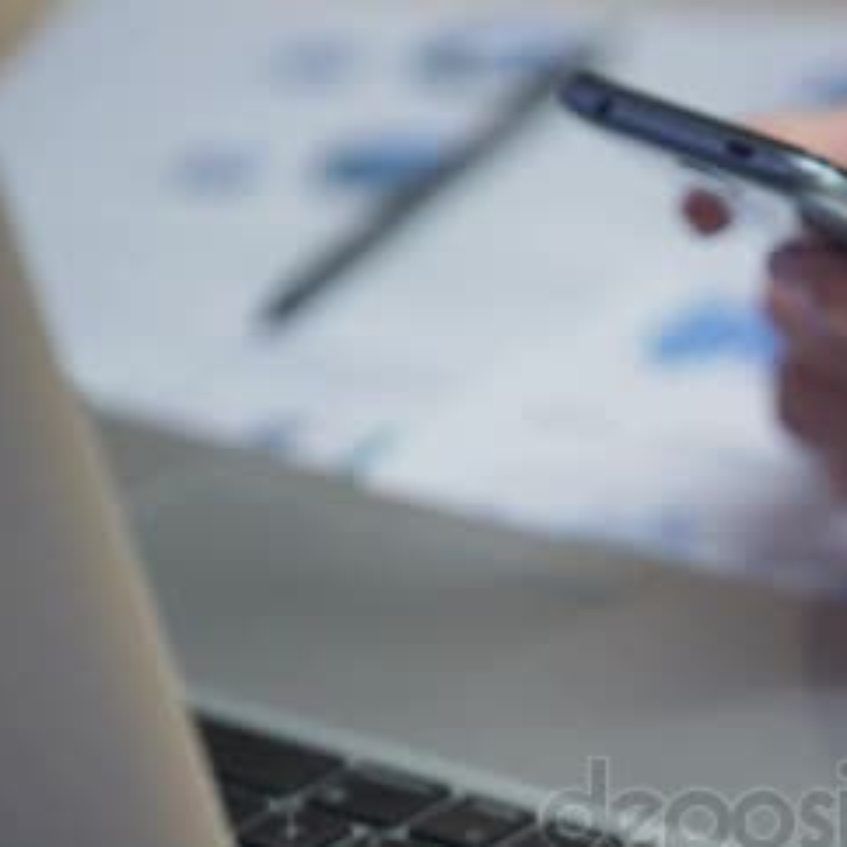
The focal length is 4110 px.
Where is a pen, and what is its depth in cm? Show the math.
Pixel: (421, 190)
Edges: (264, 323), (589, 47)
Span in pixels = sqrt((589 - 264)**2 + (323 - 47)**2) = 426 px
Real span ~ 11.2 cm
Distance from the camera = focal length * real span / span in pixels = 4110 * 11.2 / 426 = 108.1 cm
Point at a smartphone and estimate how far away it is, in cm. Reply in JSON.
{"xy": [799, 190], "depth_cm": 73.4}
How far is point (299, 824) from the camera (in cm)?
74.5
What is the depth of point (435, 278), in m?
1.052
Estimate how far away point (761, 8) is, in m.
1.195
